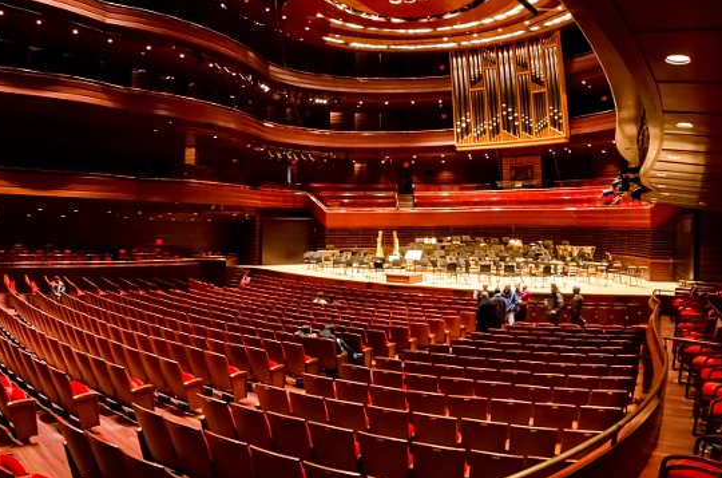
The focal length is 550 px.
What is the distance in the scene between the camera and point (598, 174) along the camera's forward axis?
22253mm

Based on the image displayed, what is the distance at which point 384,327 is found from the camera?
8068 millimetres

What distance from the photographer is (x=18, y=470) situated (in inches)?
123

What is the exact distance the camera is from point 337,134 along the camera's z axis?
22.4 meters

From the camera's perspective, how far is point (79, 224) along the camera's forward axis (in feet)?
60.2

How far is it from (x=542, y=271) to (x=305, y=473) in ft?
41.1

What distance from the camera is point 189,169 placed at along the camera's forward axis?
19726 millimetres

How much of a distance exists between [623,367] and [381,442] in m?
3.56

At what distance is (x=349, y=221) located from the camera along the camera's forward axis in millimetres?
20709

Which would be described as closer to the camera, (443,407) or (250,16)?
(443,407)

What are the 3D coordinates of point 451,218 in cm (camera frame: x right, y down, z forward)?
(320, -74, 2035)

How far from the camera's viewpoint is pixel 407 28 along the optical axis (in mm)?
21549

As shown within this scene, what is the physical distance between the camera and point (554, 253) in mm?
16337

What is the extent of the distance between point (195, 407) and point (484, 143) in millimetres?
17834

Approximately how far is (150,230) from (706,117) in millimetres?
18514

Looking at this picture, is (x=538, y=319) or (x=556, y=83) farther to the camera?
(x=556, y=83)

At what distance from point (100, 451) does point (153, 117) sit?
15.0 m

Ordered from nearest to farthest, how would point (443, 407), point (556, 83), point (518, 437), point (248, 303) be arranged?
point (518, 437)
point (443, 407)
point (248, 303)
point (556, 83)

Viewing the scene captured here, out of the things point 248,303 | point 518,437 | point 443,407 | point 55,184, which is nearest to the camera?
point 518,437

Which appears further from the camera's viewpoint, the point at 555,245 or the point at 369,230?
the point at 369,230

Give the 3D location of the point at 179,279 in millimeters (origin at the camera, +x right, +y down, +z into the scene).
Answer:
(-5887, 1291, 17561)

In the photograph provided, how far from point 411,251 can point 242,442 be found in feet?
46.8

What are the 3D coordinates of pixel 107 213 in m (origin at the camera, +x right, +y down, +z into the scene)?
(-8.75, -0.87, 18.50)
